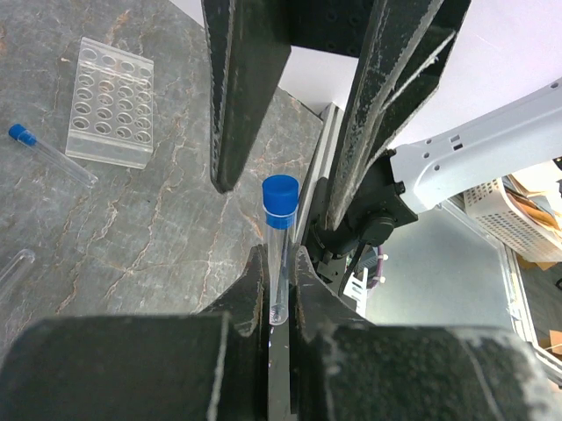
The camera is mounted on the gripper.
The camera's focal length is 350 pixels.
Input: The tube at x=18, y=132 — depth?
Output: approx. 0.307 meters
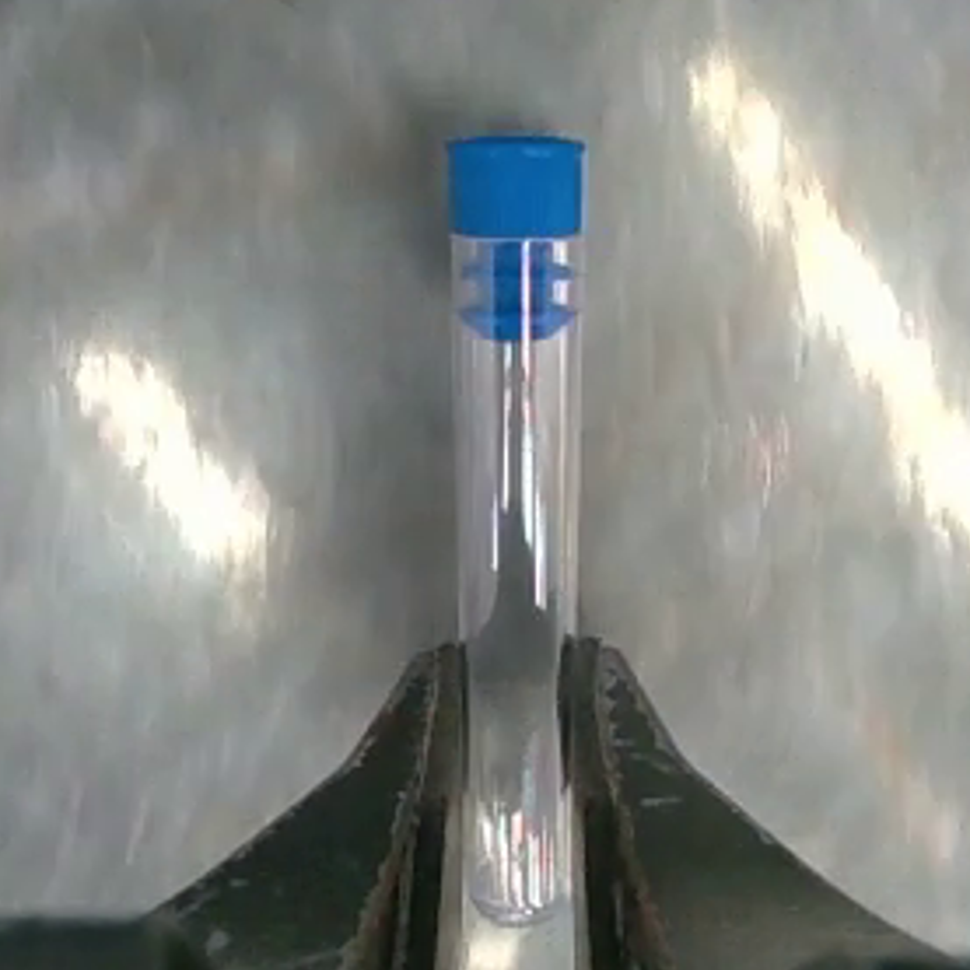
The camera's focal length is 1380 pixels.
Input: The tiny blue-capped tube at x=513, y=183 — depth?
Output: approx. 0.130 meters
